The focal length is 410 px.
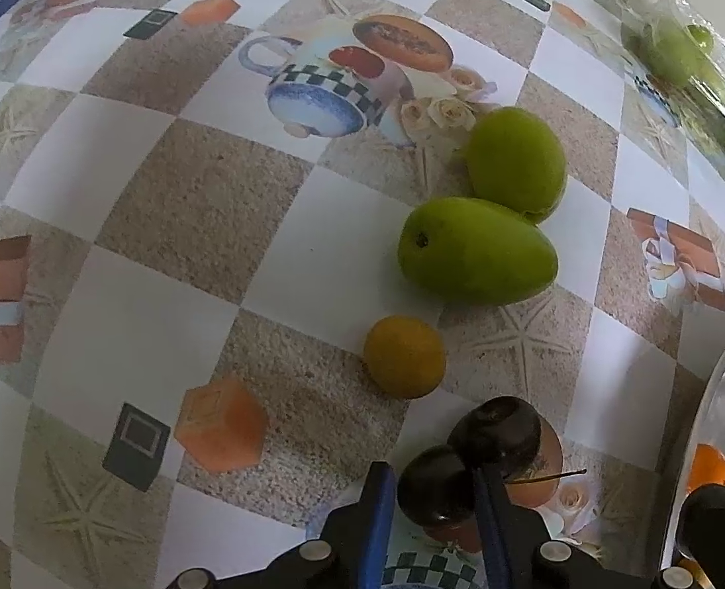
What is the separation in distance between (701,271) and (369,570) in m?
0.251

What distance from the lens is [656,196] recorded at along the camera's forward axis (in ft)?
0.632

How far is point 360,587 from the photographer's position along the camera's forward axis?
2.52 inches

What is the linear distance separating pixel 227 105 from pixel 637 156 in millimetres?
224

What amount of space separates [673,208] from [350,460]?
235mm

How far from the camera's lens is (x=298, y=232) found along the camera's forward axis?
0.146m

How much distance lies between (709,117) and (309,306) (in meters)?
0.354

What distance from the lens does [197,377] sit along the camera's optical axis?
0.413 feet

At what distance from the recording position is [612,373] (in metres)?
0.156

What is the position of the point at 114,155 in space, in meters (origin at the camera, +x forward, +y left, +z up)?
(0.141, 0.104, 0.062)

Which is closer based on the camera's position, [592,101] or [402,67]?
[402,67]

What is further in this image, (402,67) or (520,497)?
(402,67)

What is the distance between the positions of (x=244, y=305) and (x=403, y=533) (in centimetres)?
9.6

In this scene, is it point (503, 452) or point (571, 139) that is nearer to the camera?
point (503, 452)

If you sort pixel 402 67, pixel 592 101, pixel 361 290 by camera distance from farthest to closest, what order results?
1. pixel 592 101
2. pixel 402 67
3. pixel 361 290

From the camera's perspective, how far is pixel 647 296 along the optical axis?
0.172 metres

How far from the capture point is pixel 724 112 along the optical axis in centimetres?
21.0

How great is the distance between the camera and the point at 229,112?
15.4 centimetres

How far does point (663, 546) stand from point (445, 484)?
0.341ft

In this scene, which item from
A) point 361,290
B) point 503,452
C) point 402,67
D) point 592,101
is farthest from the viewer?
point 592,101

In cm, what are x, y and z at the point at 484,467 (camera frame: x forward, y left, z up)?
(10.7, -3.5, -5.0)

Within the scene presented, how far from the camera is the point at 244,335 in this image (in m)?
0.133

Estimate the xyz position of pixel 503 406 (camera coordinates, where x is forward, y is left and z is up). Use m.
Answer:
(0.125, -0.046, -0.037)
